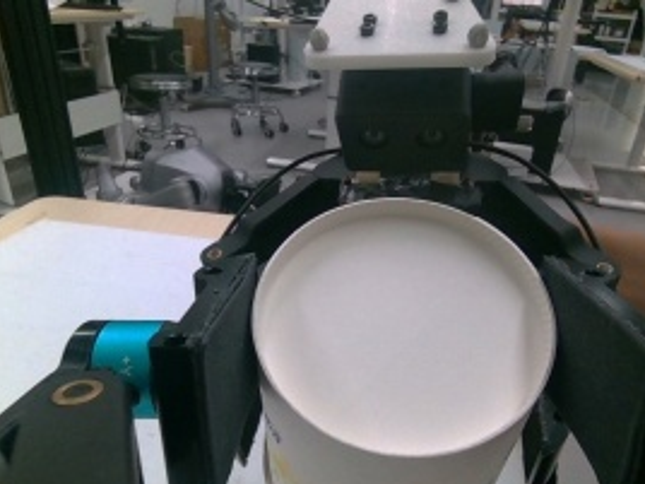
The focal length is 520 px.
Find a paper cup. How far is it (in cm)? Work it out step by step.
Location: (405, 333)
Opposite edges: (263, 387), (542, 387)
Size in pixels = 542 - 263 = 279 px
Actual size: about 4.5 cm
Distance from the camera = focal length * actual size / size in pixels = 520 * 4.5 / 279 = 8.4 cm
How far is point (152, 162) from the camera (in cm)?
201.1
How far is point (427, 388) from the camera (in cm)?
8.5
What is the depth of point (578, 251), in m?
0.137
